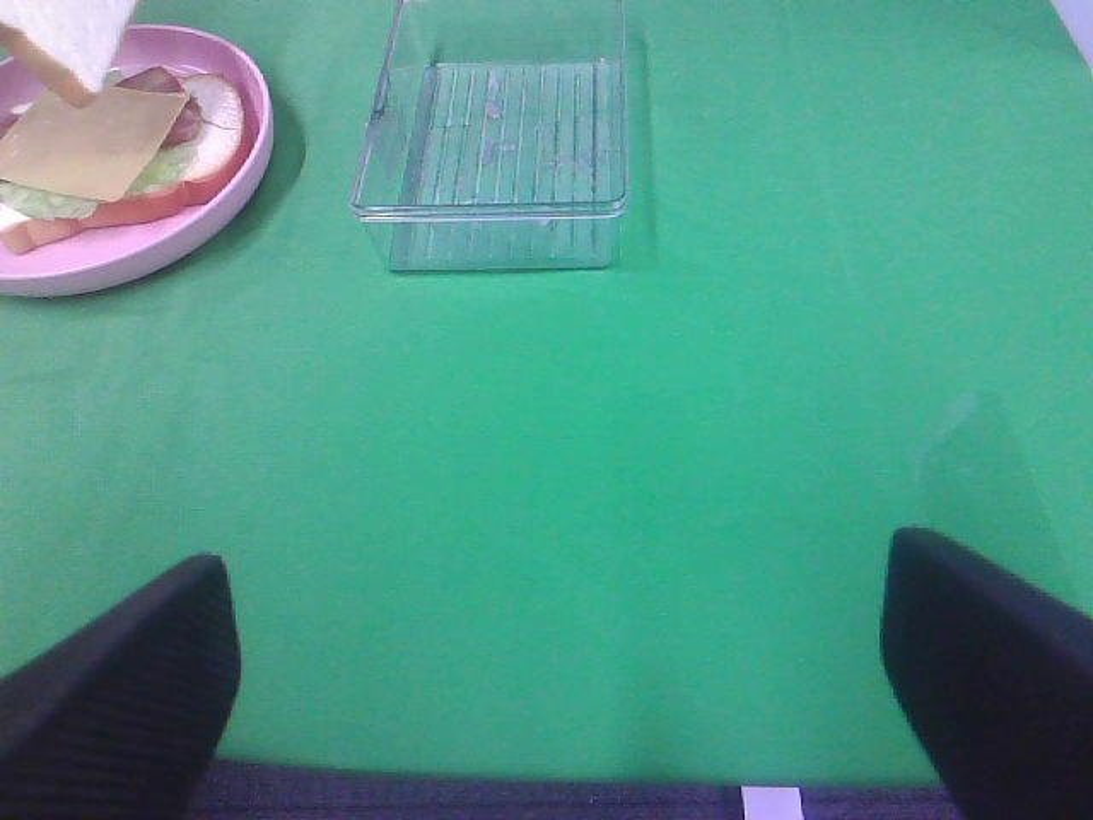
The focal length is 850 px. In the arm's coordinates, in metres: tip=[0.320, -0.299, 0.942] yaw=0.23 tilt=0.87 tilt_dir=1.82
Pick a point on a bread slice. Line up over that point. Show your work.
Bread slice: at (65, 38)
Where the gripper would land: (541, 754)
Error right in the picture ≈ -0.218 m
Error up in the picture ≈ 0.296 m
Picture right, in the arm's axes = (cos(yaw), sin(yaw)) = (cos(0.23), sin(0.23)) = (0.974, 0.228)
Picture up, in the arm's axes = (-sin(yaw), cos(yaw)) = (-0.228, 0.974)
Move = error right × picture right + error up × picture up = -0.218 × (0.974, 0.228) + 0.296 × (-0.228, 0.974) = (-0.280, 0.239) m
Target = tip + move = (0.320, -0.299) + (-0.280, 0.239) = (0.040, -0.060) m
Distance to move = √((-0.280)² + 0.239²) = 0.368 m
Already lined up (within 0.02 m)? 0.368 ≥ 0.02, so no
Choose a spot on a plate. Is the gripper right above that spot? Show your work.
Plate: at (105, 257)
Where the gripper would land: (541, 754)
Error right in the picture ≈ -0.229 m
Error up in the picture ≈ 0.244 m
Picture right, in the arm's axes = (cos(yaw), sin(yaw)) = (cos(0.23), sin(0.23)) = (0.974, 0.228)
Picture up, in the arm's axes = (-sin(yaw), cos(yaw)) = (-0.228, 0.974)
Move = error right × picture right + error up × picture up = -0.229 × (0.974, 0.228) + 0.244 × (-0.228, 0.974) = (-0.279, 0.185) m
Target = tip + move = (0.320, -0.299) + (-0.279, 0.185) = (0.041, -0.114) m
Distance to move = √((-0.279)² + 0.185²) = 0.335 m
Lined up (within 0.02 m)? 0.335 ≥ 0.02, so no
